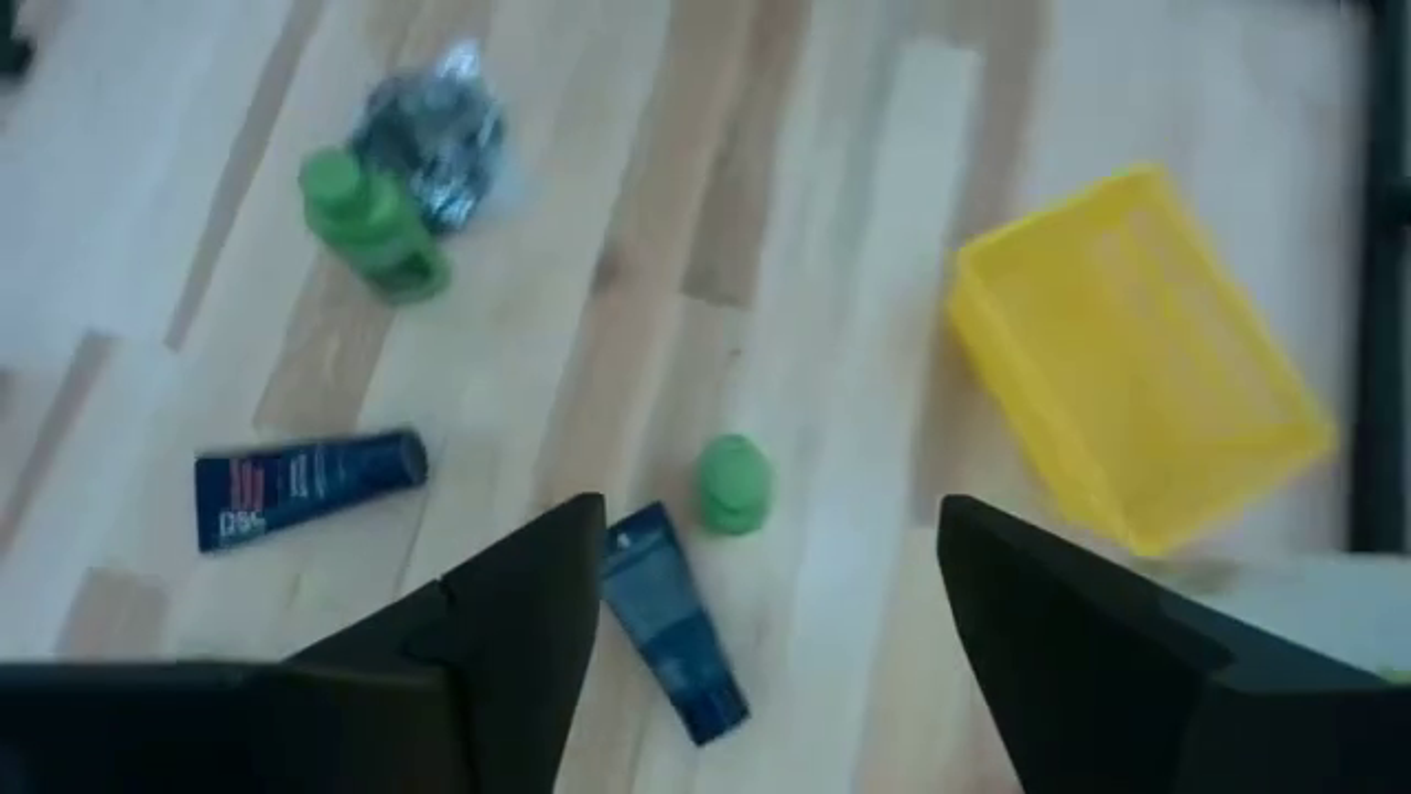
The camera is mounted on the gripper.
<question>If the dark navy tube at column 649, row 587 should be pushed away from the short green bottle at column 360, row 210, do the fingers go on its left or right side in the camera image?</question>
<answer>left</answer>
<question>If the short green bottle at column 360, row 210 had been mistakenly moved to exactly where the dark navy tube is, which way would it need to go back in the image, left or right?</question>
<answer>left</answer>
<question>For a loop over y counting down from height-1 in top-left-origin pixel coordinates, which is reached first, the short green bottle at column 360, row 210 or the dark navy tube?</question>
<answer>the dark navy tube</answer>
